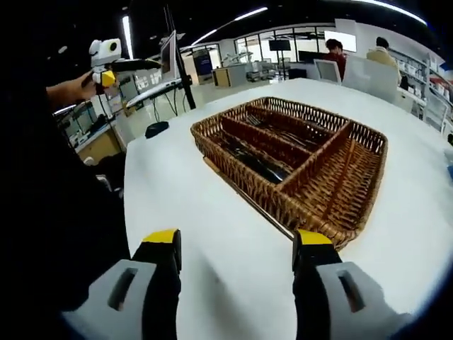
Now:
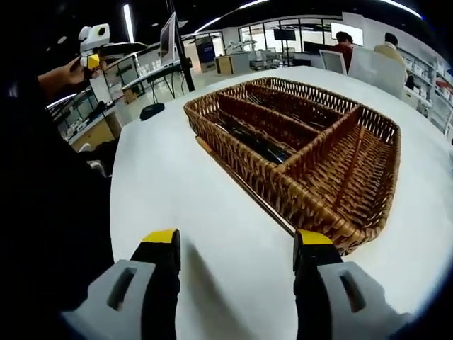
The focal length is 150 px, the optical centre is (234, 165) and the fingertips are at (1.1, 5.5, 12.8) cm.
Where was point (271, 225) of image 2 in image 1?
[272, 232]
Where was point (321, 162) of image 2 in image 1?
[314, 177]
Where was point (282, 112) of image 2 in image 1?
[280, 132]
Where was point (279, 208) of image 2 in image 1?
[279, 218]
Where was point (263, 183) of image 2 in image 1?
[265, 198]
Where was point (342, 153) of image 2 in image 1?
[333, 167]
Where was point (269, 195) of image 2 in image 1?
[270, 208]
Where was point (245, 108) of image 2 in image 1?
[247, 131]
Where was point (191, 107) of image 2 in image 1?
[197, 128]
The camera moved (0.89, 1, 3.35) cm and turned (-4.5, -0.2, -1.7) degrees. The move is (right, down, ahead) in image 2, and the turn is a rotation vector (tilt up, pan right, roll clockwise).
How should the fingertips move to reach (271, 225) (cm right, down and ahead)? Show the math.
In image 1: (272, 232)
Lens distortion: small
Corrected for the turn = (272, 232) rotated by (4.5, 0.2, 1.7) degrees = (270, 219)
Parallax in y = 219 - 225 = -6 px, too small to triangulate
Depth by eye ~ 13.3 cm
Right of the camera ~ 3.6 cm
Down from the camera ~ 5.9 cm
Offset = (right, down, depth) - fingertips = (3.6, 5.9, 13.3) - (1.1, 5.5, 12.8) = (2.5, 0.4, 0.5) cm
Between the fingers? maybe
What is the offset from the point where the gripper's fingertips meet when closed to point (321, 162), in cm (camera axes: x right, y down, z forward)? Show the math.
In image 1: (314, 177)
Lens distortion: too large to triangulate
Depth by eye ~ 16.8 cm
Right of the camera ~ 11.2 cm
Down from the camera ~ -0.3 cm
Offset = (right, down, depth) - fingertips = (11.2, -0.3, 16.8) - (1.1, 5.5, 12.8) = (10.1, -5.8, 4.0) cm
Between the fingers? no
